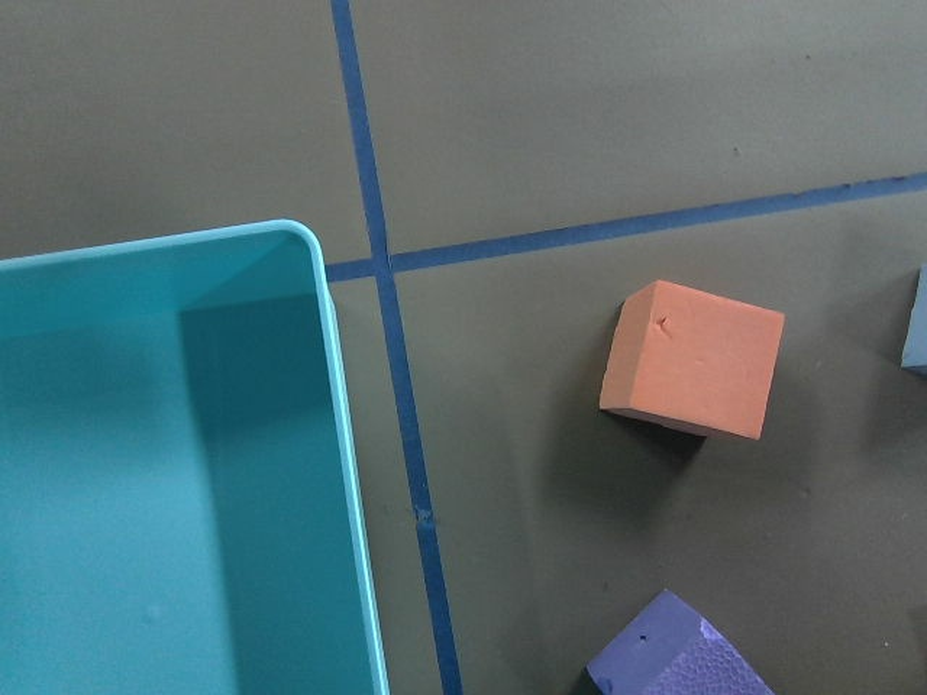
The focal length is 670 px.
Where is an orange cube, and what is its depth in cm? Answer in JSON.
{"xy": [693, 351], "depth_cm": 31.1}
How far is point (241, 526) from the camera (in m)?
0.35
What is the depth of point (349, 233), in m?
0.36
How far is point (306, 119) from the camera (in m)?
0.37
